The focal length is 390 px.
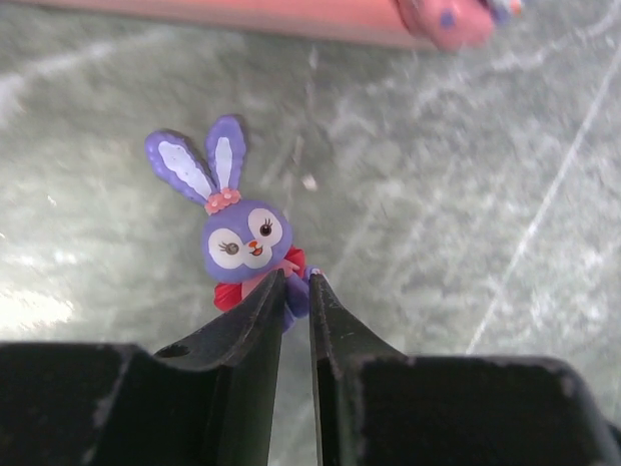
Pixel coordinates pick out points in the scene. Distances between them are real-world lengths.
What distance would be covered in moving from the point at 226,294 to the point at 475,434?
0.135m

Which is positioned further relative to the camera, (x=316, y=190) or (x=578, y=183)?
(x=578, y=183)

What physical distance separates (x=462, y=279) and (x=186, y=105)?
172 millimetres

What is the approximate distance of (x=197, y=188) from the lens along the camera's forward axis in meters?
0.159

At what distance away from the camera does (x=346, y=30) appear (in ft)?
0.506

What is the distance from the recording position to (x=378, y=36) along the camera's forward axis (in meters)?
0.161

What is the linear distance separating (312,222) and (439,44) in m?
0.092

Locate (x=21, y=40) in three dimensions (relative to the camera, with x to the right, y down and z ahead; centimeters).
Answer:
(-10.3, -6.8, 13.8)

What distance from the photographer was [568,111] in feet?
0.805

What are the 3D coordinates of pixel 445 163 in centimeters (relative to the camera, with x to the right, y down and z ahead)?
(7.3, -3.8, 21.3)

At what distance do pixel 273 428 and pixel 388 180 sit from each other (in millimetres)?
135

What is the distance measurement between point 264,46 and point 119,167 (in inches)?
3.16

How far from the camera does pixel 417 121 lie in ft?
0.668

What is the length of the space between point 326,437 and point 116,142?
138 mm

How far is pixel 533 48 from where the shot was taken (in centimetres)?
22.9

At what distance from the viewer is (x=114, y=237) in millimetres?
156

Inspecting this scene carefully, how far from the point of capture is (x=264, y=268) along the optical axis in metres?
0.152

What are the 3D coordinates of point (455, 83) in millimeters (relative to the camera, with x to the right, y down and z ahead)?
(78, -80, 210)

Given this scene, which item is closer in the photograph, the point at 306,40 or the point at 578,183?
the point at 306,40

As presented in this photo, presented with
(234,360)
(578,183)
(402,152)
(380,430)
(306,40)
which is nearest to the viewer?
(380,430)

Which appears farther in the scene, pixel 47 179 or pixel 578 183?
pixel 578 183

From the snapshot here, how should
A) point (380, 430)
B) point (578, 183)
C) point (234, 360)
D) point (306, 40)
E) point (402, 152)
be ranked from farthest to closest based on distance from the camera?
point (578, 183)
point (402, 152)
point (306, 40)
point (234, 360)
point (380, 430)

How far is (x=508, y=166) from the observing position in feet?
0.756
